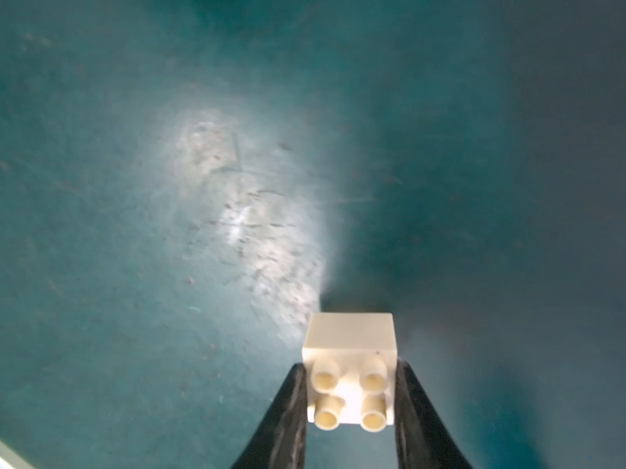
> Tell me the distance from the camera to pixel (455, 229). Measure in centimetres. Return JSON.
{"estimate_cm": 9.6}
> Find which of the green mat at (125, 244) and the white brick at (350, 336) lies farther from the camera. Return JSON.
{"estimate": "green mat"}
> Which lies at the greater depth: pixel (527, 52) or pixel (63, 80)? Return JSON.
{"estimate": "pixel (63, 80)"}
> which is nearer, pixel (491, 423) or pixel (588, 200)
Return JSON.
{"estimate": "pixel (588, 200)"}
